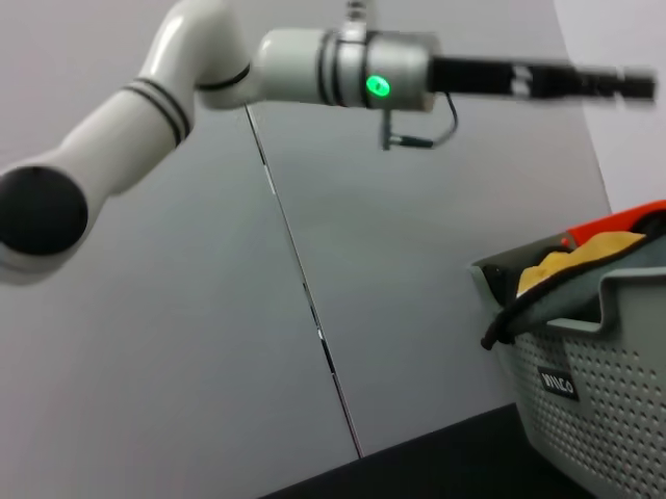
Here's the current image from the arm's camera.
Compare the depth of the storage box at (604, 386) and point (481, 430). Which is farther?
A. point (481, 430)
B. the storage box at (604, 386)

A.

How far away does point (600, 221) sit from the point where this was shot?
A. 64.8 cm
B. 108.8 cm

A.

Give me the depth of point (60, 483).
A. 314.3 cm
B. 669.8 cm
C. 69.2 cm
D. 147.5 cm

C.

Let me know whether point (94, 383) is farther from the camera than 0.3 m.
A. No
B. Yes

B.

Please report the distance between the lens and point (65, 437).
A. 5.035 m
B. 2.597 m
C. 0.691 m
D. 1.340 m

C.

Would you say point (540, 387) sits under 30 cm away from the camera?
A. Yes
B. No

B.

